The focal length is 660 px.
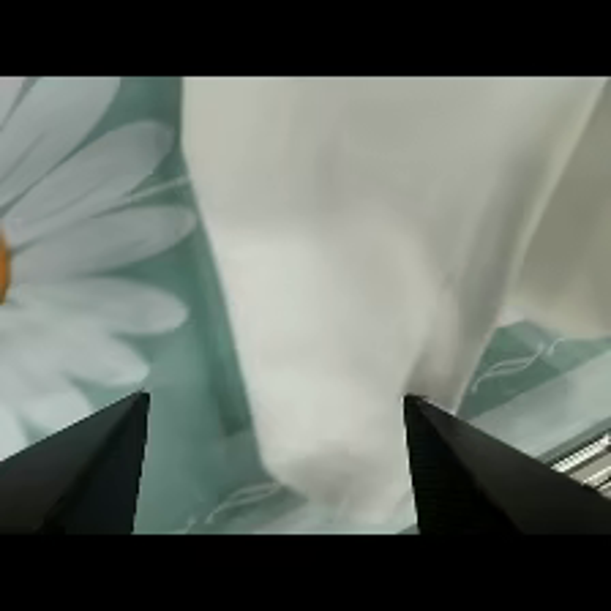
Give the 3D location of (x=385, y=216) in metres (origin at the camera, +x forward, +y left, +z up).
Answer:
(0.192, -0.030, 0.029)

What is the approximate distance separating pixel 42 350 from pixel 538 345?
0.616ft

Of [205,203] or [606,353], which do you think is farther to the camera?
[606,353]

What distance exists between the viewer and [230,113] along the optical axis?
155mm

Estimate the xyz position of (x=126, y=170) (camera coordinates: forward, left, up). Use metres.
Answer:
(0.151, 0.036, 0.034)

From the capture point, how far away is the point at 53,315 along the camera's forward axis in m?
0.160

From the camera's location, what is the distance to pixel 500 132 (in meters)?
0.194

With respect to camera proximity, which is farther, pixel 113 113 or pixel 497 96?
pixel 497 96

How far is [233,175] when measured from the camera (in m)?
0.164

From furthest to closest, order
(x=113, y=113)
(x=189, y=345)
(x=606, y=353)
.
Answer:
(x=606, y=353)
(x=189, y=345)
(x=113, y=113)

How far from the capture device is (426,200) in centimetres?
19.6

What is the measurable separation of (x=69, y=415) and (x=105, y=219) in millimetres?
58

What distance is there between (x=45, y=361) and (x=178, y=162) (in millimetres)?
61

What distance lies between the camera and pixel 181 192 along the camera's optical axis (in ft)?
0.524

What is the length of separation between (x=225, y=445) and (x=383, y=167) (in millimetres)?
100

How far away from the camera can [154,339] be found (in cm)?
17.8

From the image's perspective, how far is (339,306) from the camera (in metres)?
0.203

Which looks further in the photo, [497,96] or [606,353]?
[606,353]

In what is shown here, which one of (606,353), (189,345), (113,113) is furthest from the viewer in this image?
(606,353)

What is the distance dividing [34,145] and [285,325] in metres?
0.088

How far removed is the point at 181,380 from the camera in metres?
0.190

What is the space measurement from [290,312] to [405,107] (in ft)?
0.215

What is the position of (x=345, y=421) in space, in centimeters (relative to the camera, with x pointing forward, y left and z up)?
(23.2, -2.1, -3.7)
